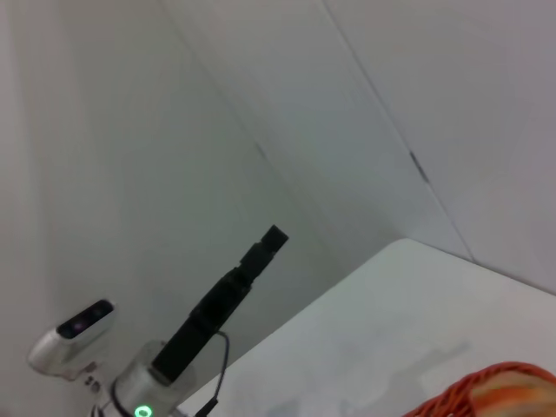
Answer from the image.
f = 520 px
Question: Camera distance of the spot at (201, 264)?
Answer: approx. 111.8cm

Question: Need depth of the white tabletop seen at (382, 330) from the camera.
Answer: approx. 68.1cm

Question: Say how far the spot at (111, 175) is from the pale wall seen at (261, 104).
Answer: approx. 33.2cm

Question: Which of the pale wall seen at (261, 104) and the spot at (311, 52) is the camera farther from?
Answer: the pale wall seen at (261, 104)

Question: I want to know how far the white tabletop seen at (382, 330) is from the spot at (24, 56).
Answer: approx. 78.1cm

